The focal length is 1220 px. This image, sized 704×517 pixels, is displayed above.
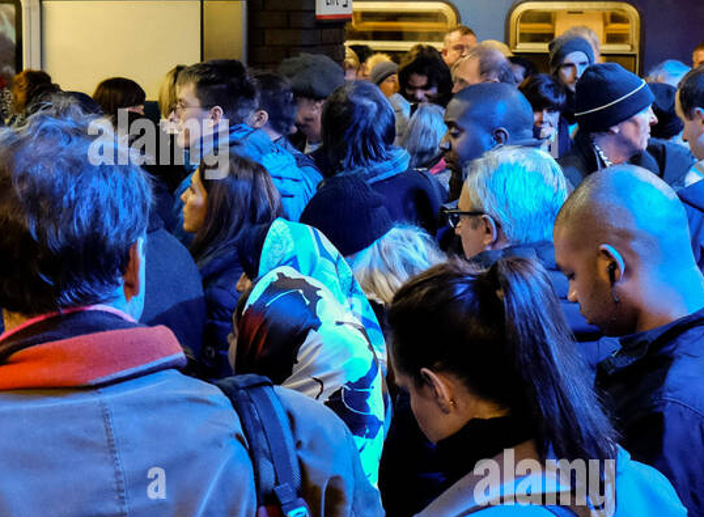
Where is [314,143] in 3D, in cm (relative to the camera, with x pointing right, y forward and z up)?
(-19, 611, 57)

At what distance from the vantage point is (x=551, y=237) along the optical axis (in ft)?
11.0

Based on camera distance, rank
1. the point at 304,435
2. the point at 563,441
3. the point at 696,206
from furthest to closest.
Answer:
the point at 696,206
the point at 563,441
the point at 304,435

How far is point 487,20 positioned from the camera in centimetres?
1061

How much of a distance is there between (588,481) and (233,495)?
2.00 feet

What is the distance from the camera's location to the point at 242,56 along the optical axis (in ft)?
25.7

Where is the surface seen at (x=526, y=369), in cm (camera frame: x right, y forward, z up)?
(26, 195, -17)

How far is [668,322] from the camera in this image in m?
2.55

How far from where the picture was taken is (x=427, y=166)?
17.1ft

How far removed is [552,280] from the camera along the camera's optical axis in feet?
10.2

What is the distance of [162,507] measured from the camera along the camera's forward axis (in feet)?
4.72

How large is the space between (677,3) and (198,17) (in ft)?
13.6

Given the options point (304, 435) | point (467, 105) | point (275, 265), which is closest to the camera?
point (304, 435)

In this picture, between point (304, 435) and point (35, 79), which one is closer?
point (304, 435)

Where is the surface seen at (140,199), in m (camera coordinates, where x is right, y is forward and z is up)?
(-0.28, 1.60, 0.08)

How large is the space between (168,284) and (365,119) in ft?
4.62

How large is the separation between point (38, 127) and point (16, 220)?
147mm

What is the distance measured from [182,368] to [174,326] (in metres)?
1.53

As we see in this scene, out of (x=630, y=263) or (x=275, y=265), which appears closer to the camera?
(x=630, y=263)

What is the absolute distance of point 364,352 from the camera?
2.76 m

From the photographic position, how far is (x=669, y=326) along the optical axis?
249cm

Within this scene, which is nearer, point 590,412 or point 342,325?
point 590,412

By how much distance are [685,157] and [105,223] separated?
4.76m
